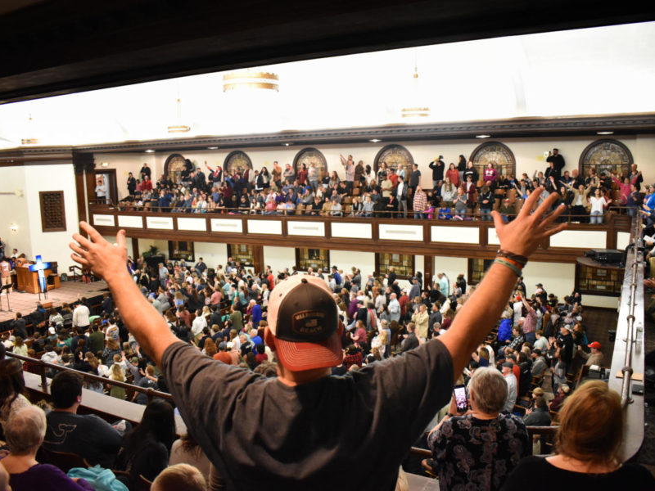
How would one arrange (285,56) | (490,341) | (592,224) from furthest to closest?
1. (592,224)
2. (490,341)
3. (285,56)

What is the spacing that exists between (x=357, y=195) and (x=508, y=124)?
5.41 metres

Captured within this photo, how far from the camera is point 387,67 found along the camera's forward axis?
1559cm

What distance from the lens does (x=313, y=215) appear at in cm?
1764

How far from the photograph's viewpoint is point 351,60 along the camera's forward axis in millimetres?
15839

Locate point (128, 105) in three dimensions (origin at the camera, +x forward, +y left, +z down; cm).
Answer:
(2095, 783, -554)

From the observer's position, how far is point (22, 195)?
21.4 meters

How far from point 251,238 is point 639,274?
14.3 meters

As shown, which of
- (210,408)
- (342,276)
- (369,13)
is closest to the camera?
(210,408)

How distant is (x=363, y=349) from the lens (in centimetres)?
982

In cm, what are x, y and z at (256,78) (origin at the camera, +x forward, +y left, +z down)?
(812, 109, -256)

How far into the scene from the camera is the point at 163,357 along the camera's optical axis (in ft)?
4.52

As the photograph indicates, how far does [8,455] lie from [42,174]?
21.8 meters

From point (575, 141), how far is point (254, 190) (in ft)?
36.8

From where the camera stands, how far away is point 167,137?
69.5ft

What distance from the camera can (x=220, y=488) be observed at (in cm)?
245

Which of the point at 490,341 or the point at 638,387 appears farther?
the point at 490,341

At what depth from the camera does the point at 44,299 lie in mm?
19279

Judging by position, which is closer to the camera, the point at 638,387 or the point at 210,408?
the point at 210,408

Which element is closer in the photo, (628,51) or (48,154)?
(628,51)

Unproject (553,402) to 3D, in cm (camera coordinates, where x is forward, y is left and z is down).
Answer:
(687, -298, 207)

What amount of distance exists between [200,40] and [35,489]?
2117 millimetres

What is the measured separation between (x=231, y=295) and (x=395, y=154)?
25.5ft
